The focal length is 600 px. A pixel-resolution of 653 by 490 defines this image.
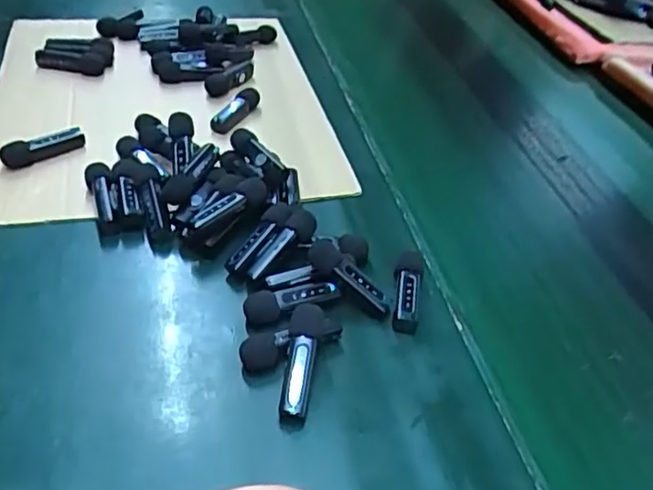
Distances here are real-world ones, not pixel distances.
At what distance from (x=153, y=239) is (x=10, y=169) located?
0.136 metres

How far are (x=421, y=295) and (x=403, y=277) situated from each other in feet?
0.056

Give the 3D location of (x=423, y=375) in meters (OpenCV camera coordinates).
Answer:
(0.060, 0.080, 0.366)

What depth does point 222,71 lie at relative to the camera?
1.938 feet

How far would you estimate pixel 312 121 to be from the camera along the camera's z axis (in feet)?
1.909

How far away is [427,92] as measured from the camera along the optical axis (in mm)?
1573

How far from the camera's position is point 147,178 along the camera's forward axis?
440 mm

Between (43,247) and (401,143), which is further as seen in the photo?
(401,143)

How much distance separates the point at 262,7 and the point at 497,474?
2.056ft

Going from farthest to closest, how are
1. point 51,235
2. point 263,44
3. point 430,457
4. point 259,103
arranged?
point 263,44, point 259,103, point 51,235, point 430,457

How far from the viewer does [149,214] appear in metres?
0.438

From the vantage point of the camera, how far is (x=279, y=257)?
1.332 ft

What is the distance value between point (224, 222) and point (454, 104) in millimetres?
1229

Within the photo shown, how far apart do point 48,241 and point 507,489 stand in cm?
33.7

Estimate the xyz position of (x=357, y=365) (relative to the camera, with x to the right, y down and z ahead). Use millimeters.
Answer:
(19, 73, 362)

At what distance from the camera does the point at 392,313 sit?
0.391 m

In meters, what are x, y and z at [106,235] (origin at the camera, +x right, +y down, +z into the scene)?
(-0.158, -0.007, 0.428)

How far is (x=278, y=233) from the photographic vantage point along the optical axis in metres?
0.409

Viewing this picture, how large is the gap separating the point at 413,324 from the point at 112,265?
0.213 meters

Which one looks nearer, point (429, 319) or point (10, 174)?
point (429, 319)

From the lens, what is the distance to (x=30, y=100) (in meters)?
0.608

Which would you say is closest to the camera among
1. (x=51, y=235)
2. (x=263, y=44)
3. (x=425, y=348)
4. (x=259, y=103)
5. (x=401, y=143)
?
(x=425, y=348)
